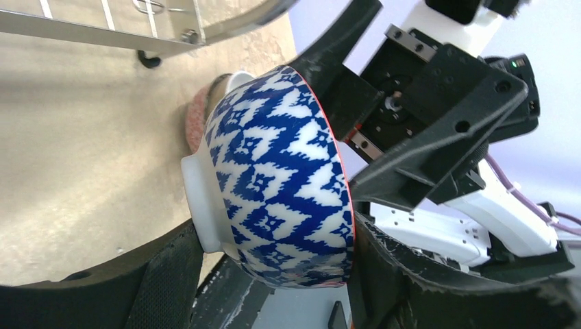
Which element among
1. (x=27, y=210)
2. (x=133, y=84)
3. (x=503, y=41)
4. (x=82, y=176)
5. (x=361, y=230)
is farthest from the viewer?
(x=503, y=41)

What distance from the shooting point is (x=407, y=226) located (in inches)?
17.33

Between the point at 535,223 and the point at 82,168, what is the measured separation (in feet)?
1.627

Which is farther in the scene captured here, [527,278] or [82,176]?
[527,278]

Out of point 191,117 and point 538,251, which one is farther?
point 538,251

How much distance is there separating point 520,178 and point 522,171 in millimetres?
19

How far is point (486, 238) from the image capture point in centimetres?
44.6

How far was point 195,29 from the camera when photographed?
241 millimetres

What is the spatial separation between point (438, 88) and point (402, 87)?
1.19 inches

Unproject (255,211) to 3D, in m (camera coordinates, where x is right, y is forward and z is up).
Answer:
(-0.014, 0.107, -0.016)

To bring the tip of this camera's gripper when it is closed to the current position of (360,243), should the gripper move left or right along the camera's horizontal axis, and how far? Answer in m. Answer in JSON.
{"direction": "right", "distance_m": 0.031}

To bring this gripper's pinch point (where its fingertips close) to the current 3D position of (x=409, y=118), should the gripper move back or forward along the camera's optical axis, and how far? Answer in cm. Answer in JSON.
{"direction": "forward", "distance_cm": 6.9}

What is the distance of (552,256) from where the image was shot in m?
0.384

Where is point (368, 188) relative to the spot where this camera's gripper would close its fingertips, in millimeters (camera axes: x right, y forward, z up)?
(47, 9, 14)

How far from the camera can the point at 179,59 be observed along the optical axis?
322 millimetres

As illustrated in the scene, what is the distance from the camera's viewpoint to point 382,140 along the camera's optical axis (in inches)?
9.11

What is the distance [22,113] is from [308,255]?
0.211m

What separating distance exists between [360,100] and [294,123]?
132 millimetres

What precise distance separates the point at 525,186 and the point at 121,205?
761mm

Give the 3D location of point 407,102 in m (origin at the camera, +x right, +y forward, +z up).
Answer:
(0.079, 0.208, 0.046)

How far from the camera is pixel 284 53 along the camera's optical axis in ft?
1.937

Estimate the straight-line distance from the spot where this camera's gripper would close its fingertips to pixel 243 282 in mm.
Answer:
287

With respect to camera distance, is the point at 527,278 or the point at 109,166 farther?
the point at 527,278

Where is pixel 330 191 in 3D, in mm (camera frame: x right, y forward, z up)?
(13, 104, -9)

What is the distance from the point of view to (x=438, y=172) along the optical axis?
0.187 meters

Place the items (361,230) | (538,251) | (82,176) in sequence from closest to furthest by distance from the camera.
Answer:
(361,230) < (82,176) < (538,251)

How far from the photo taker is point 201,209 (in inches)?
4.73
